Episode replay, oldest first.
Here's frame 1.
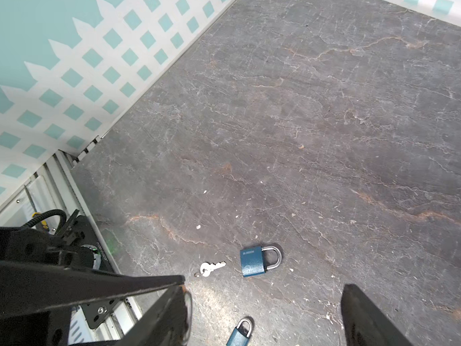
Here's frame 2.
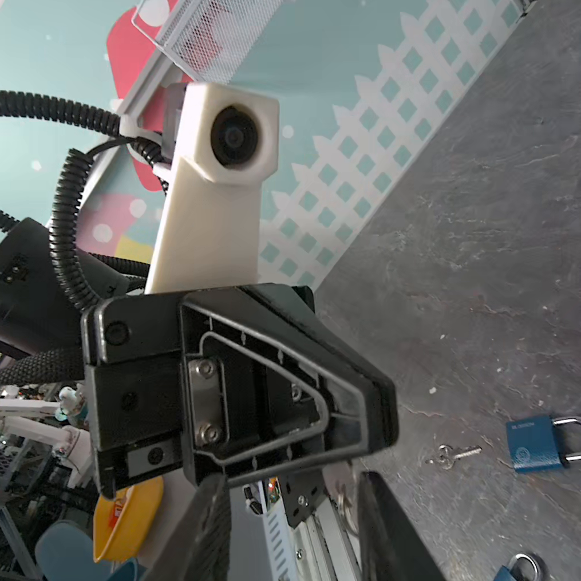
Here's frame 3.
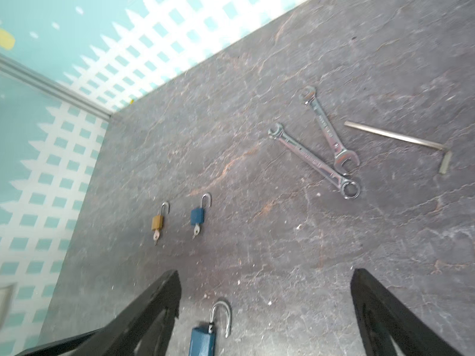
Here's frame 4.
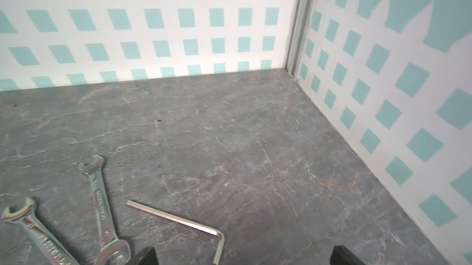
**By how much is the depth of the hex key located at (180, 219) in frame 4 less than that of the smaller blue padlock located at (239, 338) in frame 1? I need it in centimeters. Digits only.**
12.3

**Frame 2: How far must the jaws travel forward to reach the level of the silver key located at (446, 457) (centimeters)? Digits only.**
19.0

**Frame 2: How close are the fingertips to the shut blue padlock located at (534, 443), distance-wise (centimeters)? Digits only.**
28.4

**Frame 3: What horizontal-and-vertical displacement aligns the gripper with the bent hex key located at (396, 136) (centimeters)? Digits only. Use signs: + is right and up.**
[+15.4, +1.7]

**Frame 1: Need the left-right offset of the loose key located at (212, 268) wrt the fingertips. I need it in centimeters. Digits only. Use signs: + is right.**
-7.9

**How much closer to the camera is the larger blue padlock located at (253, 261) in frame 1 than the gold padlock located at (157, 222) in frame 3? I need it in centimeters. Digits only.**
5.7

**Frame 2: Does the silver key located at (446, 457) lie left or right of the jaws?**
right

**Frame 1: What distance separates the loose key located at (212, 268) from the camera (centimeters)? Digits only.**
36.2

